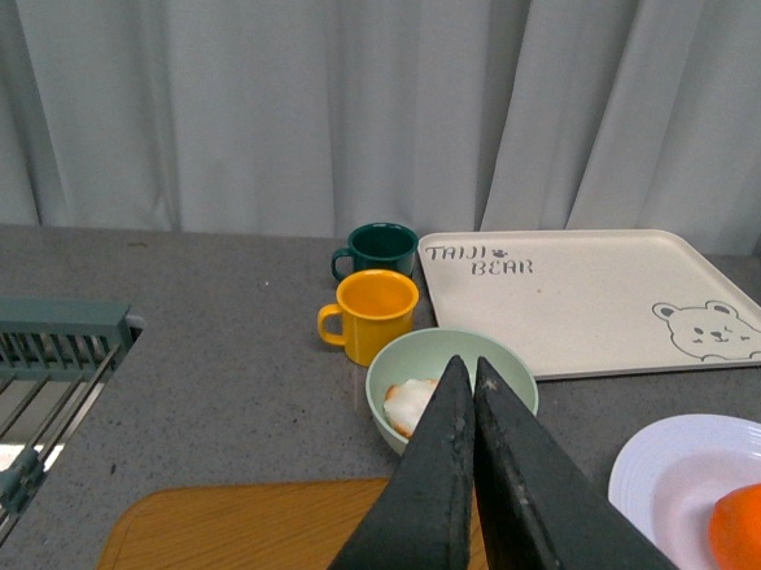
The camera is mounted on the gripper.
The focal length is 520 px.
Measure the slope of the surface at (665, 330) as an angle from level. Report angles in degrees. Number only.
2

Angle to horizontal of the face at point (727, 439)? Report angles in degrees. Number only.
18

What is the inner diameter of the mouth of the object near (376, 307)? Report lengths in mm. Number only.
67

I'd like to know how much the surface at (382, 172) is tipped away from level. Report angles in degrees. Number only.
88

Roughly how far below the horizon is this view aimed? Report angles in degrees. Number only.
34

